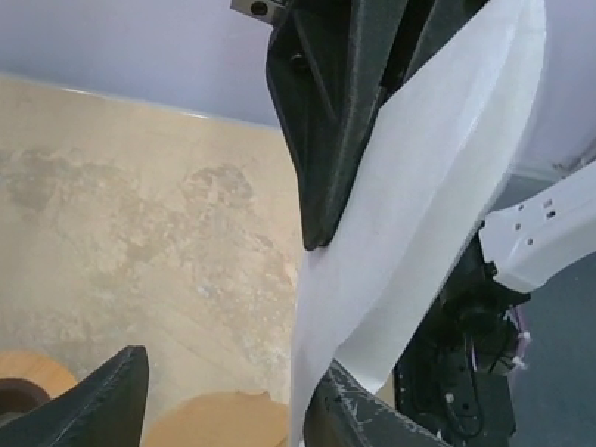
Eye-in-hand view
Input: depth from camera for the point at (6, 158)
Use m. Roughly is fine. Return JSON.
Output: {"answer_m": 0.61}
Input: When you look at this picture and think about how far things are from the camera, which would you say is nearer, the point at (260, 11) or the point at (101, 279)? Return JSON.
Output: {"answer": "point at (260, 11)"}
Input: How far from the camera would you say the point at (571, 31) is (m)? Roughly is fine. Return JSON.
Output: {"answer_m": 0.70}
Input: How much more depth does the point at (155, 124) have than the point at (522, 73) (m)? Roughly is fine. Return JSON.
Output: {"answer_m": 0.59}
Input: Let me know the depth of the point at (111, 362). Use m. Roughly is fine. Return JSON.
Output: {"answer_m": 0.12}
